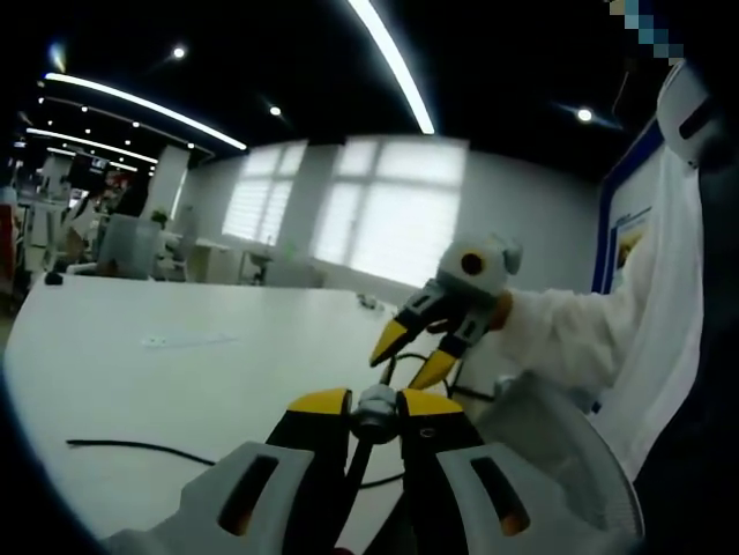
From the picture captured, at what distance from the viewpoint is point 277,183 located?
319.7cm

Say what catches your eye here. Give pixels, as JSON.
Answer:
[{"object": "small grey cable gland", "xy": [375, 405]}]

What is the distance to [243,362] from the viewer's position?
507mm

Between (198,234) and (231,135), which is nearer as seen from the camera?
(231,135)

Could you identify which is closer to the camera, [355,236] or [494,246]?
[494,246]

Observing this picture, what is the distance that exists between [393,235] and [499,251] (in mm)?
2380

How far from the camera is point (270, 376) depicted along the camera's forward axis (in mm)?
494

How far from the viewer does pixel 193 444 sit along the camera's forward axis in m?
0.215

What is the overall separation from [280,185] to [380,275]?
2.023m

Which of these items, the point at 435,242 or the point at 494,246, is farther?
the point at 435,242

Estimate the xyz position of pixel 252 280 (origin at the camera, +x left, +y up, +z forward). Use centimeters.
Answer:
(161.7, -1.5, 300.2)

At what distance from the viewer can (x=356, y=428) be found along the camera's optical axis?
8.7cm

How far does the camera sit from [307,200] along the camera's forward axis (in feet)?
9.784

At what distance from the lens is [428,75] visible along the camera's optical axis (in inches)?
65.11

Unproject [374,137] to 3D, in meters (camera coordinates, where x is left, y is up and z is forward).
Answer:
(-0.022, 1.767, 2.681)

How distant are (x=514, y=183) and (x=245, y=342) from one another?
261.4cm

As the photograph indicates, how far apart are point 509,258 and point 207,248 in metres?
3.335

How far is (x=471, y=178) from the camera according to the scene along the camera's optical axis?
2254 millimetres
